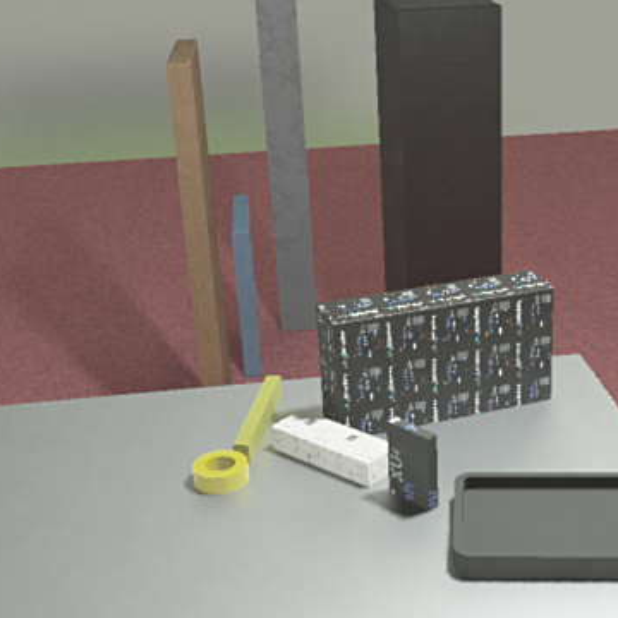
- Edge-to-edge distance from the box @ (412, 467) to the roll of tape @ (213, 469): 149 mm
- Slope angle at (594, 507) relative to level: 0 degrees
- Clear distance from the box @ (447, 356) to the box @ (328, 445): 7 mm
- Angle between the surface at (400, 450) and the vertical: 0 degrees
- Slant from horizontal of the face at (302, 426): 1 degree
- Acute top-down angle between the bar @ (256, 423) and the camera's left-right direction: 80 degrees
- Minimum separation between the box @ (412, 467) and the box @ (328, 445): 21 mm
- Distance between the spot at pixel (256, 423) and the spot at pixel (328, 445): 103 mm
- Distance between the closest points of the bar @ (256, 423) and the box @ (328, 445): 17 mm
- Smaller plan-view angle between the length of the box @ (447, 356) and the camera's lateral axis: 15 degrees
